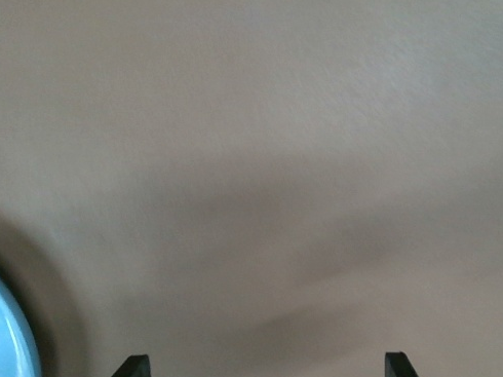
**How far must the arm move sideways so the gripper is aligned with the blue plate seen at [1, 360]?
[A] 6.5 in right
[B] 6.5 in left**
B

**Compute the distance along the gripper's forward axis from the finger tips to the blue plate seen at [1, 360].
[A] 2.8 in
[B] 5.1 in**
A

**Which vertical adjustment, up or down in the camera picture, aims the jaws straight at the blue plate seen at [1, 360]?
[A] up
[B] down**
B

